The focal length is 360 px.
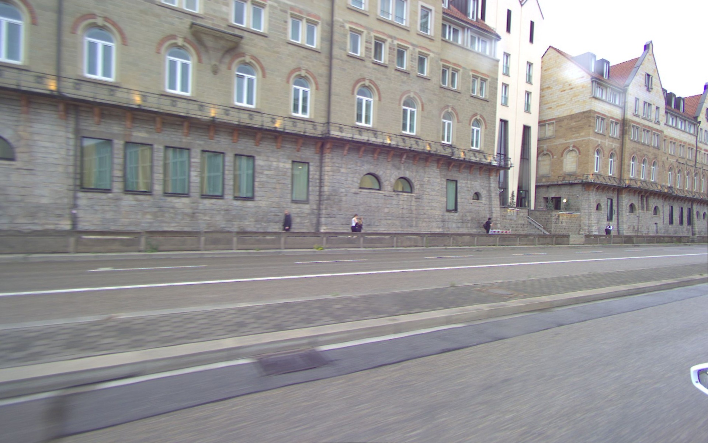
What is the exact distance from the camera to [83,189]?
627 inches

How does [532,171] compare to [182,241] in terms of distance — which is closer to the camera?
[182,241]

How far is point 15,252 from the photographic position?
11.6 metres

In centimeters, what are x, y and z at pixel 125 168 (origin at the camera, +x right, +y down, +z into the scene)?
(-1077, -247, 1688)

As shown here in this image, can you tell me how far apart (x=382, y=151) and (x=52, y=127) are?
16.6m

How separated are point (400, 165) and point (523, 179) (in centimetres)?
2563

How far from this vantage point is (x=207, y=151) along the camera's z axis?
18.8m

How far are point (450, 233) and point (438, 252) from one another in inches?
182

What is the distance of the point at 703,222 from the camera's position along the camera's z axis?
53591 mm

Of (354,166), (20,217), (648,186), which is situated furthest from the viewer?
(648,186)

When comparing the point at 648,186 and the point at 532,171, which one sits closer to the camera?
the point at 532,171

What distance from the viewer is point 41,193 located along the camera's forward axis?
15.1m

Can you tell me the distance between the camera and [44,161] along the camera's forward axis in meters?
15.1

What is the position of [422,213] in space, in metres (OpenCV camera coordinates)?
(4.53, -0.68, 25.08)

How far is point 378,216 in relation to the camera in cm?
2322

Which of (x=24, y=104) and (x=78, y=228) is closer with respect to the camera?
(x=78, y=228)

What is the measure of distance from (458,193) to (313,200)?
12056mm

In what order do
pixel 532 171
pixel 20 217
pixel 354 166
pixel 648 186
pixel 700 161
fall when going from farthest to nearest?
pixel 700 161 → pixel 648 186 → pixel 532 171 → pixel 354 166 → pixel 20 217

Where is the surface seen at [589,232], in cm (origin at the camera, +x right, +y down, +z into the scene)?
(2353, 82, 3675)

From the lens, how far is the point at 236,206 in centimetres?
1930

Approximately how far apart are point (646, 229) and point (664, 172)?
10.0 m

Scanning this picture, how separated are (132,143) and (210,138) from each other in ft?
11.3

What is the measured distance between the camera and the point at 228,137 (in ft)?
62.8
